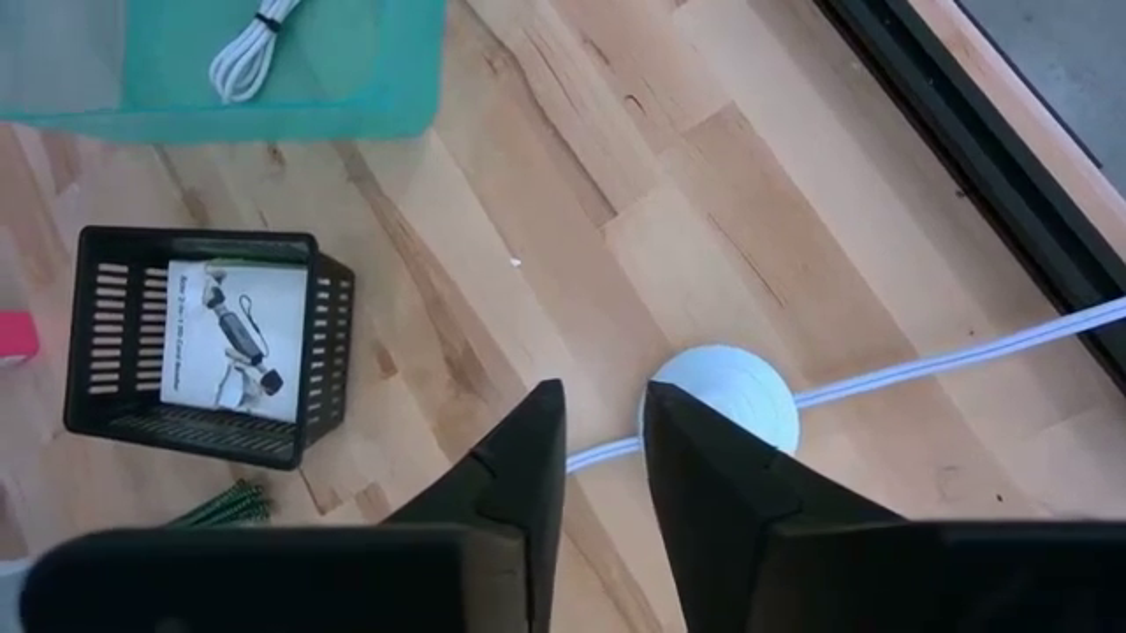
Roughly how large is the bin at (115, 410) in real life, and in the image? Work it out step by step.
True size ≈ 15.3 cm
Edges: (70, 332), (347, 356)
Apparent size = √((347 − 70)² + (356 − 332)²) = 278 px
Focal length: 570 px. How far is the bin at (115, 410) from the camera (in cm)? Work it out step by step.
Distance = focal length × true size ÷ apparent size = 570 × 15.3 ÷ 278 = 31.4 cm
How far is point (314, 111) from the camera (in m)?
0.265
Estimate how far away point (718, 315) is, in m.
0.268
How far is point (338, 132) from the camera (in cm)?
30.8
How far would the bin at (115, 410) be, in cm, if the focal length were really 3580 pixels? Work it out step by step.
Distance = focal length × true size ÷ apparent size = 3580 × 15.3 ÷ 278 = 197.0 cm
